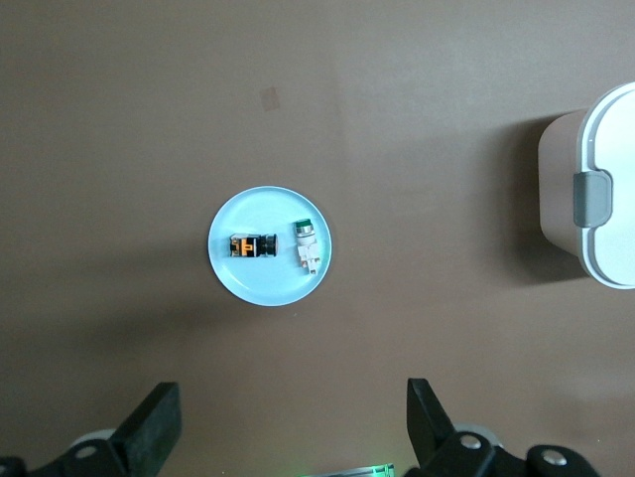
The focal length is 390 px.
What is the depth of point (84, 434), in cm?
66.0
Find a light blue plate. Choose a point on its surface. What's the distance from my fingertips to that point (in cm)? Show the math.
Where the fingertips would meet: pixel (296, 388), depth ≈ 16.4 cm
Light blue plate: pixel (263, 280), depth ≈ 60.4 cm
Ahead = object depth − fingertip depth = 60.4 − 16.4 = 44.0 cm
Right of the fingertips ≈ -8.0 cm
Down from the fingertips ≈ -0.3 cm
Straight-line distance = √(ahead² + right² + down²) = √(44.0² + (-8.0)² + (-0.3)²) = 44.7 cm
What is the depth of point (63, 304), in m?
0.609
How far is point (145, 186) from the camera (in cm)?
57.2
